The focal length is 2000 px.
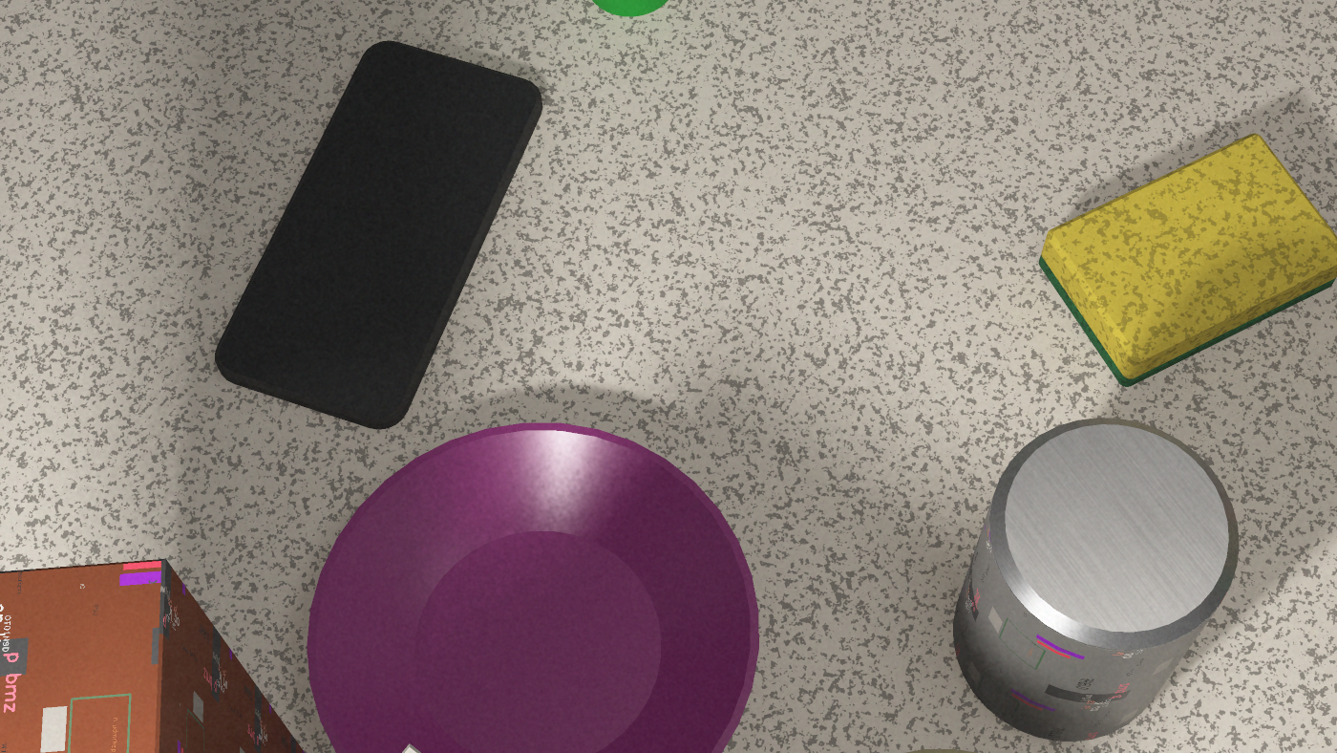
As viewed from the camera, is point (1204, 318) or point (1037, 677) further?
point (1204, 318)

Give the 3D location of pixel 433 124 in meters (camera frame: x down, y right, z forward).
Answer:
(-0.098, -0.092, 0.779)

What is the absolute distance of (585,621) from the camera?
0.696 metres

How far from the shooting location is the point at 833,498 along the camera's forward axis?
0.718 meters

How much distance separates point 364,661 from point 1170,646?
0.269 metres

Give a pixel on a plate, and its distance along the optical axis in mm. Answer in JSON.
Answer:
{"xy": [534, 604], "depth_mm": 699}

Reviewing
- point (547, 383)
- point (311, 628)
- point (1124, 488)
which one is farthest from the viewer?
point (547, 383)

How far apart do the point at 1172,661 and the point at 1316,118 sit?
0.271m

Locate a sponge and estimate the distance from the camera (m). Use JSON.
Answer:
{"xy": [1190, 259], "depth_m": 0.729}

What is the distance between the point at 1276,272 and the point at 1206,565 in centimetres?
17.8

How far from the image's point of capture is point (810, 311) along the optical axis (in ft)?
2.462

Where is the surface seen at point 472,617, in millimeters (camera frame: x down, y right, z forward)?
(84, -68, 697)

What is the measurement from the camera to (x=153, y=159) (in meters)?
0.785

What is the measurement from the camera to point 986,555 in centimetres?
60.8

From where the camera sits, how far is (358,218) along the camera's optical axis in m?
0.762

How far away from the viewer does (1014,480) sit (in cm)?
60.1

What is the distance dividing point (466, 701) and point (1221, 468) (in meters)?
0.282

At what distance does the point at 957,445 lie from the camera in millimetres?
726

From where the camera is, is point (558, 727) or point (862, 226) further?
point (862, 226)
